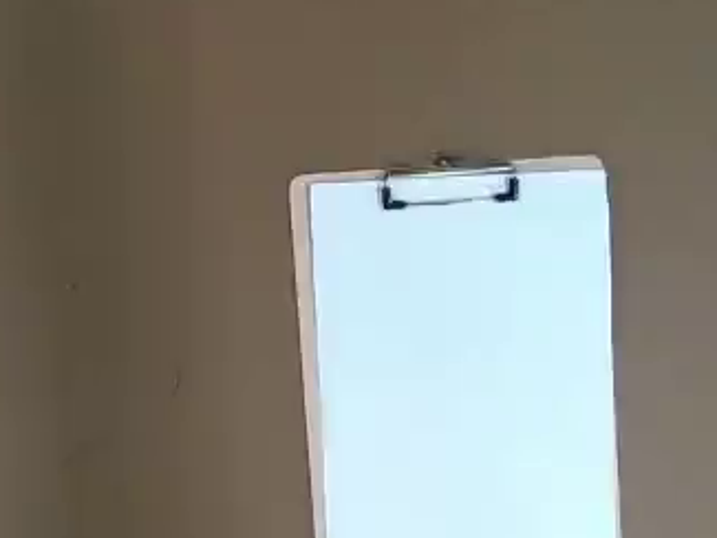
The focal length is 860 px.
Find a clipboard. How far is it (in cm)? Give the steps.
Position in the image: (451, 276)
Endpoints: (306, 389), (612, 368)
Apparent size = √((612 − 306)² + (389 − 368)²) = 307 px
Physical size ≈ 21.9 cm
Depth = focal length × physical size / apparent size = 860 × 21.9 / 307 = 61.3 cm
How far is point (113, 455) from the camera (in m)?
0.602
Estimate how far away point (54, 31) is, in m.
0.586
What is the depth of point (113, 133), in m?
0.591
